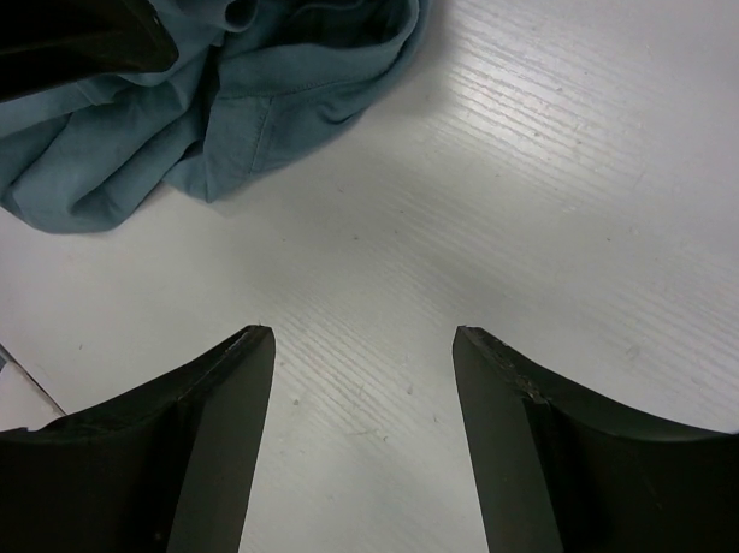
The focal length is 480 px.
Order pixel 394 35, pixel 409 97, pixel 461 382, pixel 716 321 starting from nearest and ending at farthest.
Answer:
pixel 461 382 → pixel 716 321 → pixel 394 35 → pixel 409 97

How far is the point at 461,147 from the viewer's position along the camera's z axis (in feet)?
0.716

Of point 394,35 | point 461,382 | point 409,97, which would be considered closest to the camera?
point 461,382

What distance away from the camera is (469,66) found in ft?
0.716

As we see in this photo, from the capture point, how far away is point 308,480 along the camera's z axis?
0.237 meters

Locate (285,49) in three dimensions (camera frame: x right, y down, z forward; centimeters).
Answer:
(-3.8, -10.3, 21.1)

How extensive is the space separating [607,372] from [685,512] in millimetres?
160

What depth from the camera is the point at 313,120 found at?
0.230 metres

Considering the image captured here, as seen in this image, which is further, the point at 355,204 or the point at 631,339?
the point at 355,204

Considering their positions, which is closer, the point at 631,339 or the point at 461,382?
the point at 461,382

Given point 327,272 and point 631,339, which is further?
point 327,272

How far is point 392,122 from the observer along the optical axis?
229mm

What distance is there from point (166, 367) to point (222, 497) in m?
0.188

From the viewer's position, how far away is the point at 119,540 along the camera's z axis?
0.207 ft

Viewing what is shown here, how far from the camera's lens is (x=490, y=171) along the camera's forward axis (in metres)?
0.214

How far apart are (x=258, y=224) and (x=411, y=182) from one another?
0.279ft

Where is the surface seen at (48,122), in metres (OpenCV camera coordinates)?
(-0.170, -0.082, 0.244)

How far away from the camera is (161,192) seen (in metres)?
0.273

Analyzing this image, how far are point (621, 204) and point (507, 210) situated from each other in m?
0.046

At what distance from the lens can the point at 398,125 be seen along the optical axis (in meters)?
0.228

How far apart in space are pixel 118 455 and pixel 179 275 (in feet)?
0.732

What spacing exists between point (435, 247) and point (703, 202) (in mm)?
108

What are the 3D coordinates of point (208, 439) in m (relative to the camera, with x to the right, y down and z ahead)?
(-0.031, 0.032, 0.092)
